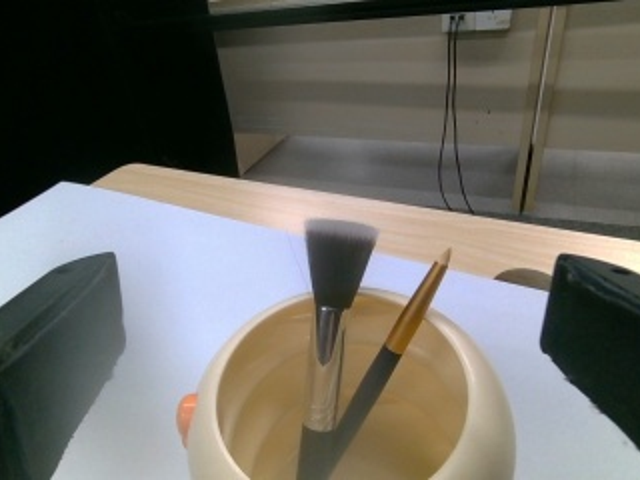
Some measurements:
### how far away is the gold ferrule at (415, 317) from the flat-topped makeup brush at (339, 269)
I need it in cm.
Somewhere around 3 centimetres.

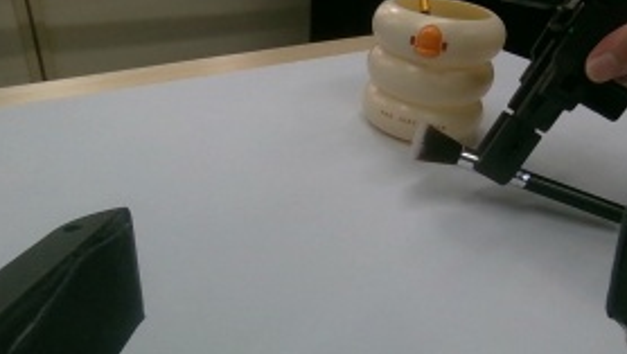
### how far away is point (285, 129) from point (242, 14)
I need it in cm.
Somewhere around 150 centimetres.

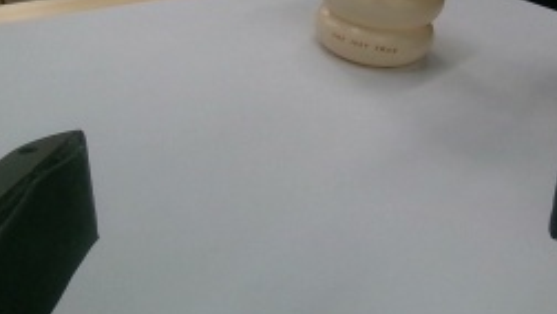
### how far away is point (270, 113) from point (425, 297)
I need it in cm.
Somewhere around 15 centimetres.

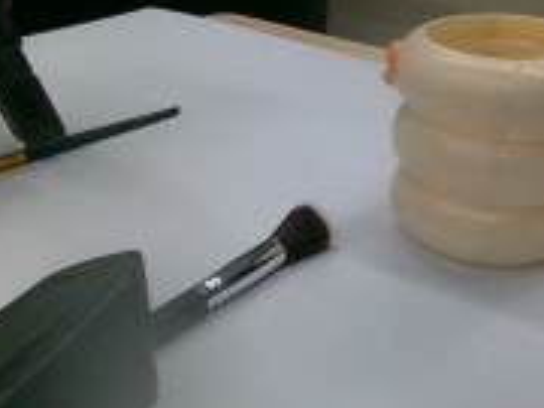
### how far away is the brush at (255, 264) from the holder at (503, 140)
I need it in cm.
Somewhere around 12 centimetres.

